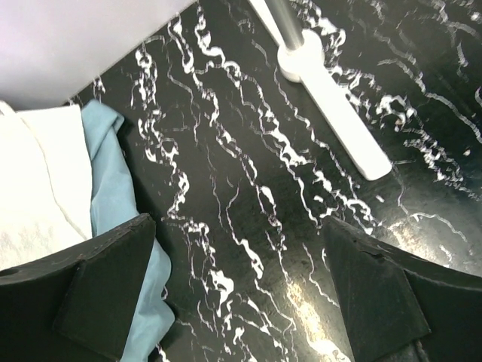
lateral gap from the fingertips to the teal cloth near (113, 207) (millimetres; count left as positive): +181
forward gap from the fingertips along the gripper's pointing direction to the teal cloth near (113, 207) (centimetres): 15.9
